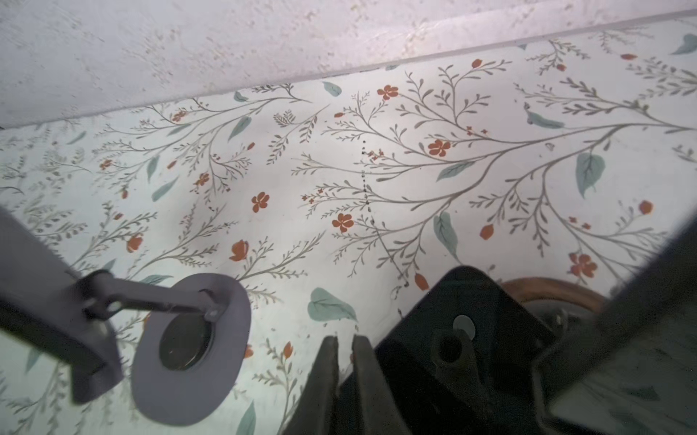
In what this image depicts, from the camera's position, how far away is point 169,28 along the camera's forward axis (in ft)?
0.872

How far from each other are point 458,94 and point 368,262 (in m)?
0.153

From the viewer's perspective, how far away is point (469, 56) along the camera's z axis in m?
0.219

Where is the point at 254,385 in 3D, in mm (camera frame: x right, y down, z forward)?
(-53, 95, 140)

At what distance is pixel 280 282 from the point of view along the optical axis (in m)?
0.164

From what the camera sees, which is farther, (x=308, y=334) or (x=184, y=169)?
(x=184, y=169)

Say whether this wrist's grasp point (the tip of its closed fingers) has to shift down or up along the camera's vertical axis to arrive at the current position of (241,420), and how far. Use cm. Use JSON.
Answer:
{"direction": "down", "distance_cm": 5.8}

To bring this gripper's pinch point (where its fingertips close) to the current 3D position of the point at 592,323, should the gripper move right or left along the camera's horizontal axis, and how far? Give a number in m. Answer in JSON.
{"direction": "right", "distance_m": 0.049}

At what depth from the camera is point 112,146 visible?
0.927 feet

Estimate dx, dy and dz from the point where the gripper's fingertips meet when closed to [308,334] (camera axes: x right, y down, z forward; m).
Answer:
(-0.022, 0.019, 0.052)

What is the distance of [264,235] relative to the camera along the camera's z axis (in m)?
0.184

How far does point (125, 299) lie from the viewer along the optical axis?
0.107 m

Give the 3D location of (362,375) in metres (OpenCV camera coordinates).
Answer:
(0.005, 0.045, 0.071)

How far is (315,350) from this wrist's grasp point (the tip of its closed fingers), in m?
0.056

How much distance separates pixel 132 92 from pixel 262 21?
226mm

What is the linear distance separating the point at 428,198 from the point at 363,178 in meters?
0.050

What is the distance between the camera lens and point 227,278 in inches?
6.85

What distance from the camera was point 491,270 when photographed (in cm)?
14.0

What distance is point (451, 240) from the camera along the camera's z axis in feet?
0.499

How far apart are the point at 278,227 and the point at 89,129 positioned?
324 millimetres

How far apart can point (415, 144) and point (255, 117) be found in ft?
0.538

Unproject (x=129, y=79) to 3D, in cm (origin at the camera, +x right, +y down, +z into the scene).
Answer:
(-28.5, -16.2, 31.9)

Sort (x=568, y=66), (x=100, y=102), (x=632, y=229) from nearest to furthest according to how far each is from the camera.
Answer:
1. (x=632, y=229)
2. (x=568, y=66)
3. (x=100, y=102)

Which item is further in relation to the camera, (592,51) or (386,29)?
(386,29)

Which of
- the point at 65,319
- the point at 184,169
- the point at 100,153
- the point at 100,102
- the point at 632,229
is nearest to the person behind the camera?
the point at 65,319

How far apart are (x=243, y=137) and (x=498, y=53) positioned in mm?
244
